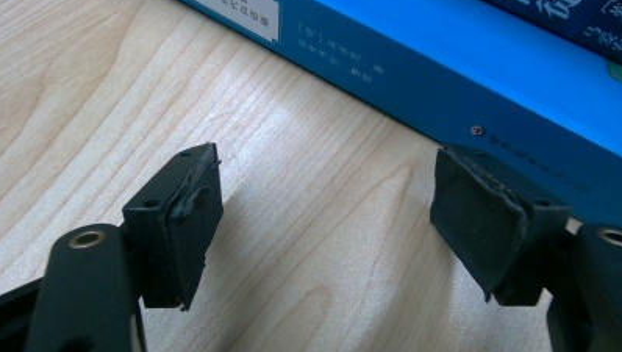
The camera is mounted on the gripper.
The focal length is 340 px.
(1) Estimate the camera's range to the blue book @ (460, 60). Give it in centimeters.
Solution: 9.2
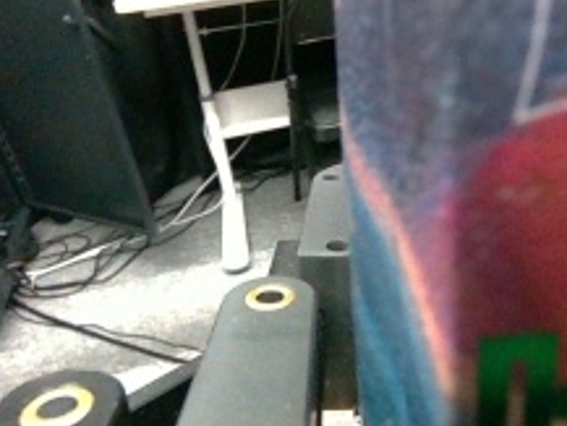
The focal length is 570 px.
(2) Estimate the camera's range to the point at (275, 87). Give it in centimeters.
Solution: 171.3
